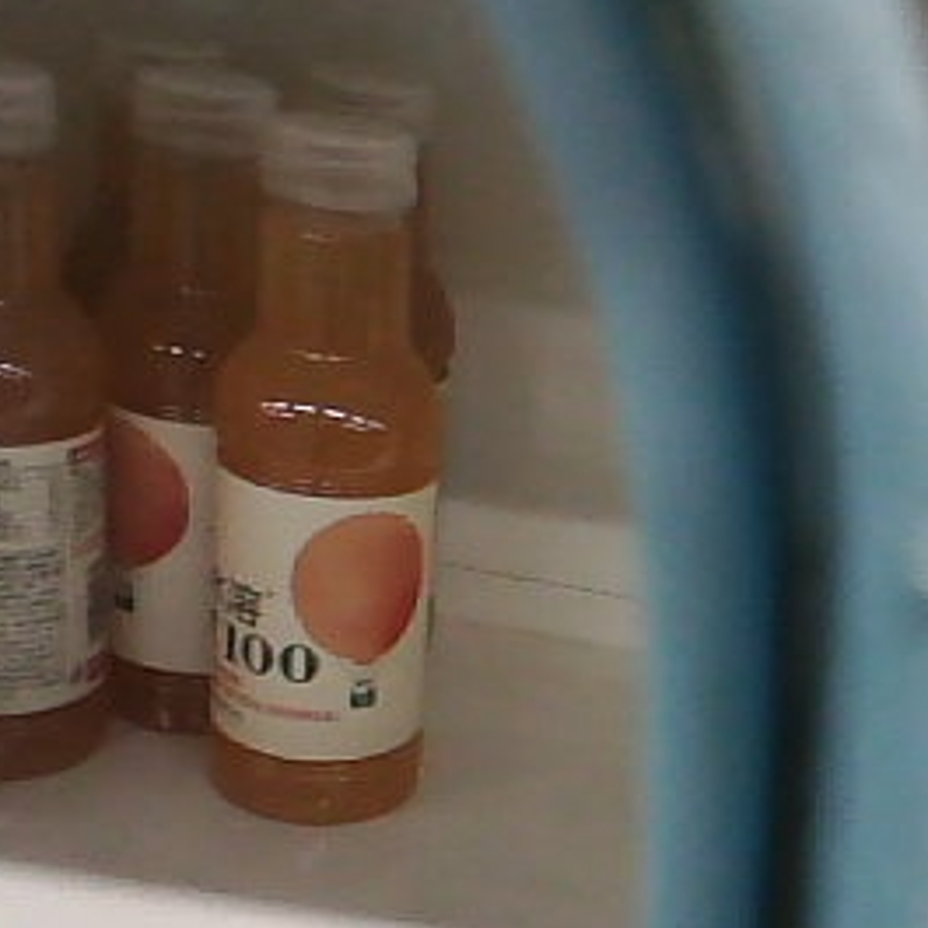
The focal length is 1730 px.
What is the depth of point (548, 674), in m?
0.661
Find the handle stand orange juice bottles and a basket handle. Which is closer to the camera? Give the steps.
Handle stand orange juice bottles: pixel (320, 488), depth ≈ 49.5 cm
Basket handle: pixel (796, 698), depth ≈ 7.1 cm
Comparison: 7.1 < 49.5
Closer to the camera: basket handle
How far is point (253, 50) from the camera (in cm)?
58.7
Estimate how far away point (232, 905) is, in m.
0.506
